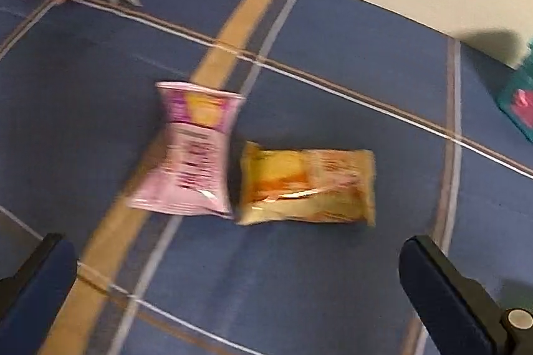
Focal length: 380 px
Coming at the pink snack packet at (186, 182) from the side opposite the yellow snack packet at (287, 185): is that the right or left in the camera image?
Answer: Left
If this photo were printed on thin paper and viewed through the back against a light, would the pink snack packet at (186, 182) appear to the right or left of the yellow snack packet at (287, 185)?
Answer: Right
